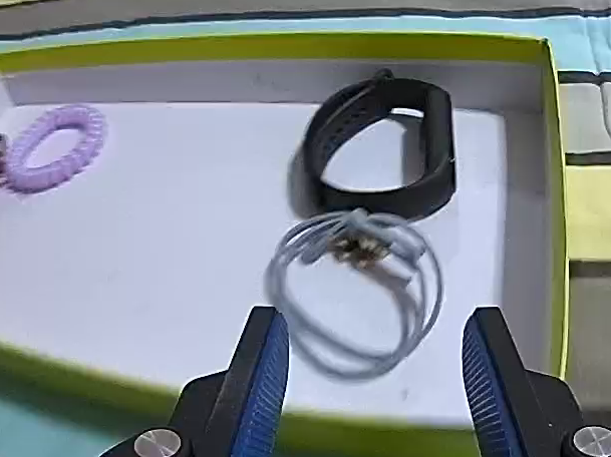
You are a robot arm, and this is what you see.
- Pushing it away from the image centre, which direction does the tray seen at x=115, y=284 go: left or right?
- Left
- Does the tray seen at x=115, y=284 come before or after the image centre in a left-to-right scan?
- Before
